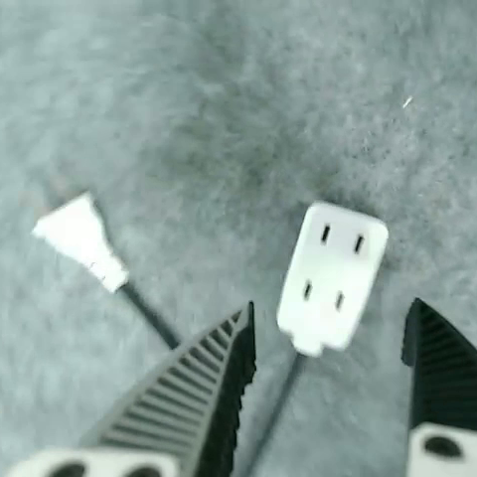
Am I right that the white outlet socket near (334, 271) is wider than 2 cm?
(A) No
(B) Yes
(B)

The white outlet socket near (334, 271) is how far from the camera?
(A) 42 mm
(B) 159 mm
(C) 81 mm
(B)

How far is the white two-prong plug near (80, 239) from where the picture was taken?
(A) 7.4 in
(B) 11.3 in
(A)

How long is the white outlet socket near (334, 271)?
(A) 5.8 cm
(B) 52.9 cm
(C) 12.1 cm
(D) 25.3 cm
(A)

